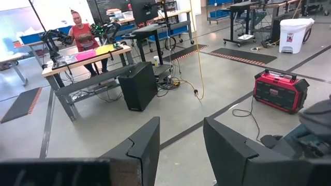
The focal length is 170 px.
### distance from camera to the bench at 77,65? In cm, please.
226.6 cm

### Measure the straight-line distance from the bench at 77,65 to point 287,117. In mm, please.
2700 mm

